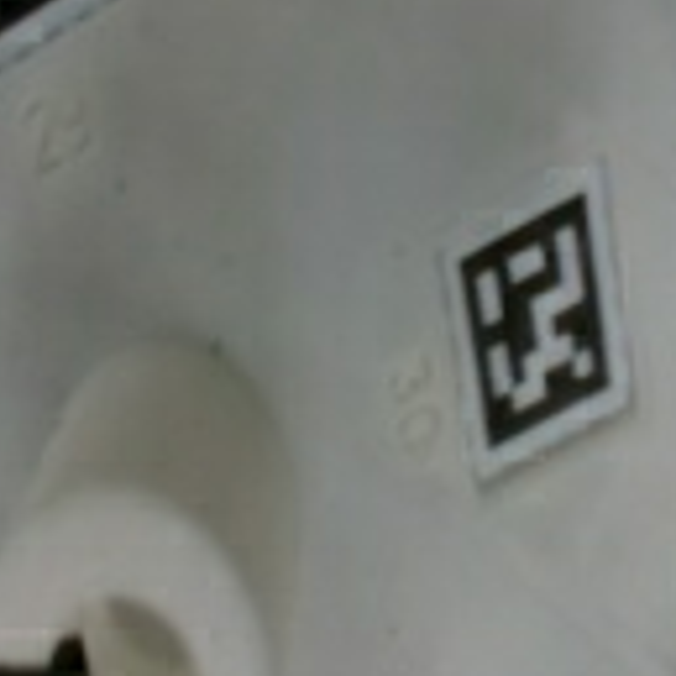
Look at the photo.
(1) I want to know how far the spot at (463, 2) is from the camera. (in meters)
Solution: 0.119 m.
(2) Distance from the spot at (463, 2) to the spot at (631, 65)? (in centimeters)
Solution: 2.6 cm.
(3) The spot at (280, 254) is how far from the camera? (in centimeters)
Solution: 12.9 cm.
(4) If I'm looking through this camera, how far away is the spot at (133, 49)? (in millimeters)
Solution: 123 mm.
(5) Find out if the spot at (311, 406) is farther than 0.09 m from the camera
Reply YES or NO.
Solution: YES.
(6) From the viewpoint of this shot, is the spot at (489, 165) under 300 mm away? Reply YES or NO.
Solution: YES.
